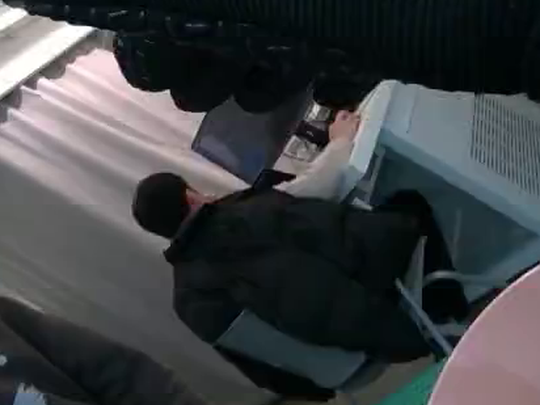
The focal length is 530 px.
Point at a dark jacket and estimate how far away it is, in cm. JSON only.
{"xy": [313, 266], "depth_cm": 118.3}
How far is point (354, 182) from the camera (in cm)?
133.7
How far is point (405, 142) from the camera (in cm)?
153.4
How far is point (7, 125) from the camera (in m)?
3.057
